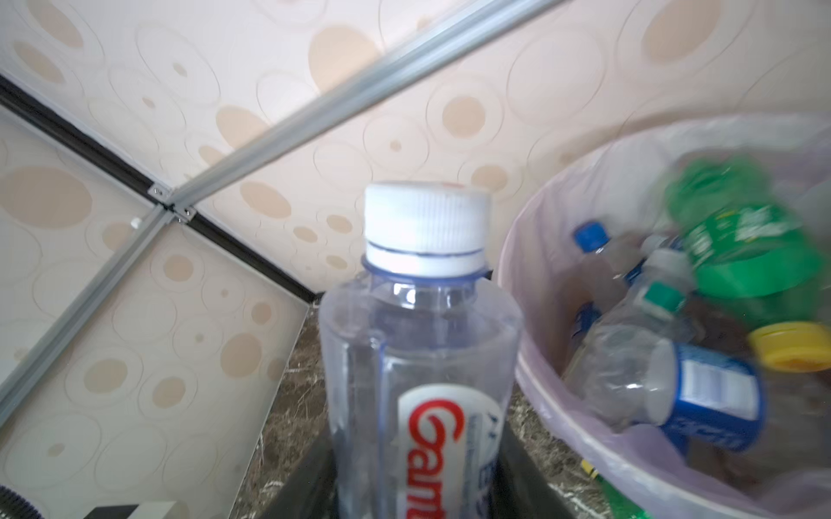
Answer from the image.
Operator: The green bottle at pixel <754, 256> doesn't move, so does the white cap at pixel <425, 220> have to travel farther from the camera or closer to the camera to get to it?
Robot: farther
Operator: quick one: does the white cap at pixel <425, 220> move right or left to get to the green bottle?
Robot: right
